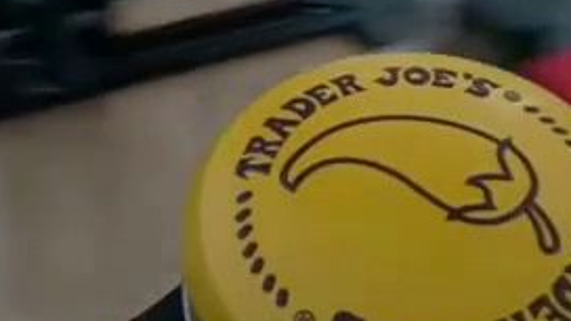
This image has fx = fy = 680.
If I'm looking through this camera, how far away is the lid at 418,273? Measure in centimeters. 6.3 cm
I need to know: is pixel 521,273 nearer the camera than pixel 555,5 is? yes
Estimate depth: pixel 381,95. Measure in centimeters. 7.7 cm
How far is pixel 381,95 away from the lid at 418,273? Measure in centimeters. 2.3 cm
Find the distance between pixel 498,126 and the camera. Measure in centimeters. 7.3 cm
Need depth of pixel 364,181 from the camera. Measure in centimeters. 6.9 cm
How much distance separates the camera from pixel 322,252? Measure in centimeters. 6.5 cm
Please verify whether the lens is less than 3 cm from pixel 303,286. no
